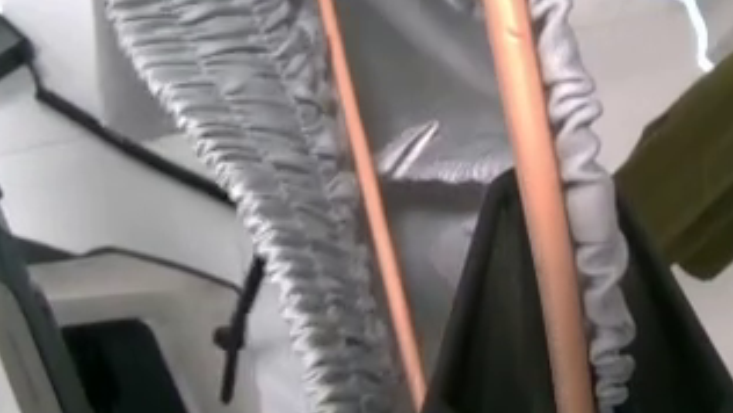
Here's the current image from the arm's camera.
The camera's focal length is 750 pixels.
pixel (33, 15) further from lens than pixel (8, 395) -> Yes
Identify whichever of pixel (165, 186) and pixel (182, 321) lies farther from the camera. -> Pixel (165, 186)
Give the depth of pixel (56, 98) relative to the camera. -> About 1218 mm
